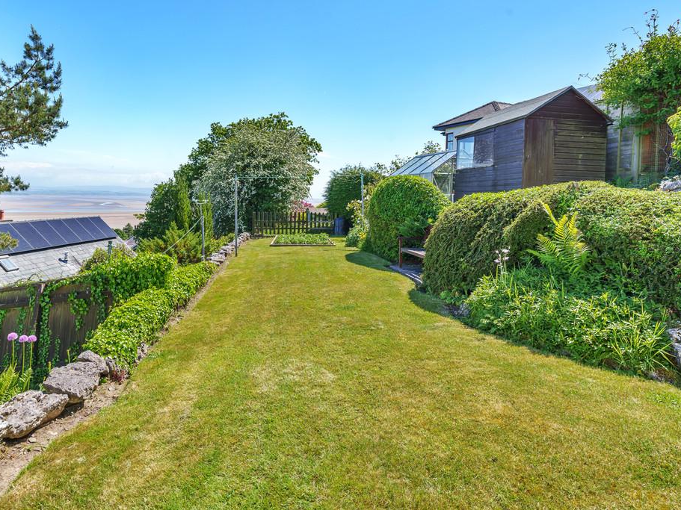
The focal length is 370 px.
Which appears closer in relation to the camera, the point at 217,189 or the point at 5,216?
the point at 217,189

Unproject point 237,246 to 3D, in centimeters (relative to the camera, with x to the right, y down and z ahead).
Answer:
(-359, -29, 1283)

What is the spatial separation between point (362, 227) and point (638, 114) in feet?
34.4

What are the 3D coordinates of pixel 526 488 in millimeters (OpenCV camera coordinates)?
(1085, 1367, 2210)

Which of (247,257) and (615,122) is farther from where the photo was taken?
(615,122)

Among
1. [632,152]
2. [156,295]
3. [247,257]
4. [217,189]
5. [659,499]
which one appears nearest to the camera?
[659,499]

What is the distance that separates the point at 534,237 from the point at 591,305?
163 cm

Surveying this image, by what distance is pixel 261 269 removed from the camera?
954 cm

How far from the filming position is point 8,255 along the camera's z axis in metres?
13.5

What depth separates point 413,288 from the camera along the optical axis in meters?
7.43

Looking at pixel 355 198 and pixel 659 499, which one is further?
pixel 355 198

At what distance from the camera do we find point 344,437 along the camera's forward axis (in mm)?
2705

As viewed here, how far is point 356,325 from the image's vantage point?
5.20 m

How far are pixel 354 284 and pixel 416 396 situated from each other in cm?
440

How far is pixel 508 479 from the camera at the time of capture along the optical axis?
7.48 feet

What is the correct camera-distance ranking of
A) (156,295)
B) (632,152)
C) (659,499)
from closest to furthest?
(659,499) < (156,295) < (632,152)

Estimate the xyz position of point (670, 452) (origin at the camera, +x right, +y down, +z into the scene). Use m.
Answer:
(2.14, 1.29, 2.48)

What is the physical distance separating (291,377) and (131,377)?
1778mm

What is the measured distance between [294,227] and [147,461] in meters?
17.2

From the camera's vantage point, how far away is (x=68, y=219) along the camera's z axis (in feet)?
61.1

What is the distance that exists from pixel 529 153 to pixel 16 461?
50.2 ft

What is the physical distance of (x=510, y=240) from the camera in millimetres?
5952

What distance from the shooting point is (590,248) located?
16.7 ft
